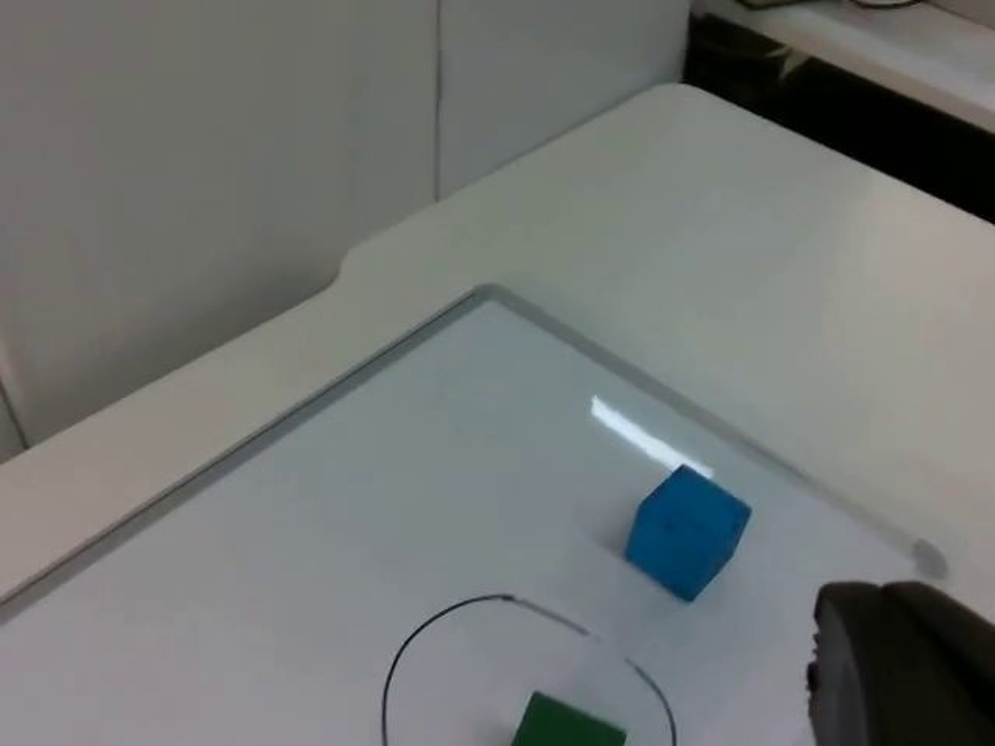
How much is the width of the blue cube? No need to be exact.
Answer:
6 cm
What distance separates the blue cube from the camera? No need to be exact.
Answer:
55 cm
